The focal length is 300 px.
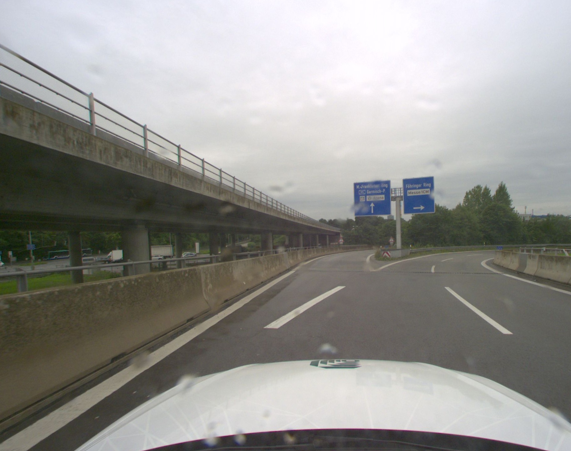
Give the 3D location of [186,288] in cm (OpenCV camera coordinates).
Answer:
(-196, 129, 649)

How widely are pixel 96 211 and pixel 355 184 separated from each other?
98.6ft

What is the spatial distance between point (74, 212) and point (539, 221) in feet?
241

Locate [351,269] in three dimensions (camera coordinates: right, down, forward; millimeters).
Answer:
(4256, 2759, 18553)

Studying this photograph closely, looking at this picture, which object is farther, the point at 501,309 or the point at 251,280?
the point at 251,280

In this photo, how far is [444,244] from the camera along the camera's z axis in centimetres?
4635

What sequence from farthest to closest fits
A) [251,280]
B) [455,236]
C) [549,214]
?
[549,214], [455,236], [251,280]

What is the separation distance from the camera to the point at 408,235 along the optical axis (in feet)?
166

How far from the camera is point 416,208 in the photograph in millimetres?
34931

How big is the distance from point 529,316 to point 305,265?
1846 cm

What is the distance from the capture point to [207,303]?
7.22 meters

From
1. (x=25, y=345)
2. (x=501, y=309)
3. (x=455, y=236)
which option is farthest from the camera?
(x=455, y=236)

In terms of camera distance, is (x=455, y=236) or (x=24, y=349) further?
(x=455, y=236)

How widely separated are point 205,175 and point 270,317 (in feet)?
36.4

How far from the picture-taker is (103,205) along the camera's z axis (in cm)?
1426

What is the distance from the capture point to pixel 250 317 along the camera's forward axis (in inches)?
262

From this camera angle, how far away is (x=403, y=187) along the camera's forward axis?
35.6 m

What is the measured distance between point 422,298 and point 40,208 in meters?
12.7

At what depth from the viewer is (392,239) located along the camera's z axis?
53.8 m

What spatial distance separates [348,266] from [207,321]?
15616 mm

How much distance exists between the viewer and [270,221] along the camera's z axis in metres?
42.6

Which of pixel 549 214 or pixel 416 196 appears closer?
pixel 416 196

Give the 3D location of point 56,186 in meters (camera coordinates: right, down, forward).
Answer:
(-7.74, -1.27, 11.93)
